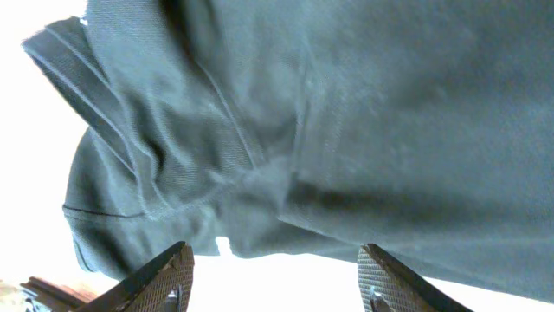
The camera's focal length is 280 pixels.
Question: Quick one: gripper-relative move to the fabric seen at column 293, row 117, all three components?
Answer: The fabric is 1.1 cm to the right, 2.0 cm up and 9.6 cm forward.

